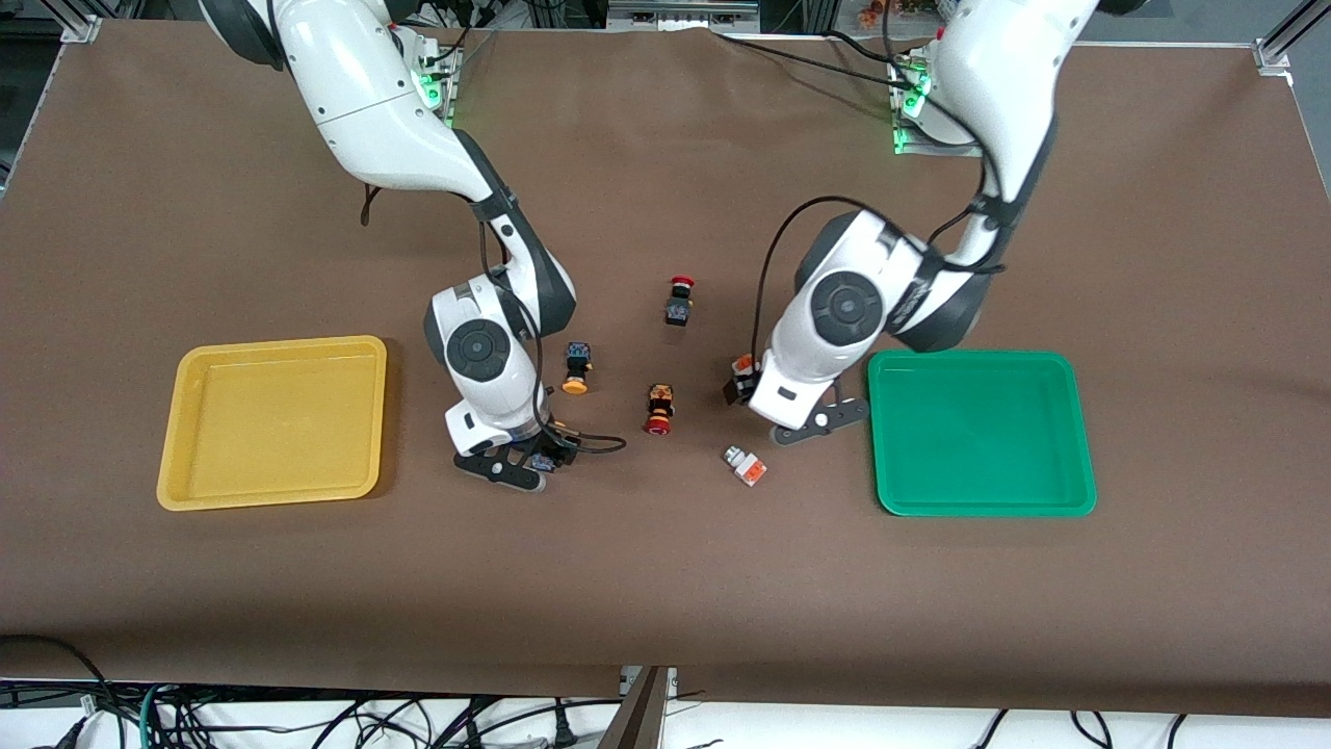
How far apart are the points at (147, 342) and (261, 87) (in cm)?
52.9
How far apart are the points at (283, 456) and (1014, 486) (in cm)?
113.8
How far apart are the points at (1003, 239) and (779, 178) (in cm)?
63.2
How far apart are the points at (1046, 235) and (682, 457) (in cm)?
75.3
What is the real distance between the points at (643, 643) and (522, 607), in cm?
18.5
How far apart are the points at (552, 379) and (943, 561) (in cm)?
66.5
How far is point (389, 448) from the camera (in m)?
1.067
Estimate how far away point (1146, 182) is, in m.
1.225
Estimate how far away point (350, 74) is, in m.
0.649
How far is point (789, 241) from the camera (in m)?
1.187
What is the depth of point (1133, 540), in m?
1.024
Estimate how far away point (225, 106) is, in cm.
127.8
